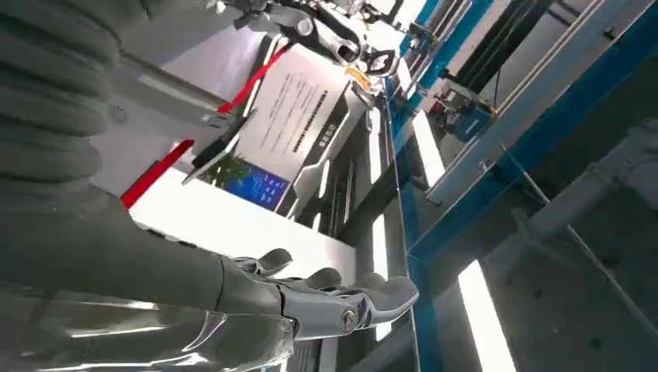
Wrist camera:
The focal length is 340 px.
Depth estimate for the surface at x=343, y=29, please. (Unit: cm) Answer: 208.0 centimeters
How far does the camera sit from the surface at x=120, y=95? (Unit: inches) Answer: 58.7 inches
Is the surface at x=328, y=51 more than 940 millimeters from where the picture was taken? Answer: yes
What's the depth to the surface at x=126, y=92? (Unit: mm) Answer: 1515 millimeters
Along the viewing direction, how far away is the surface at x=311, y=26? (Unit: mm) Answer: 1934 millimeters
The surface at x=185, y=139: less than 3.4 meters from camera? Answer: yes
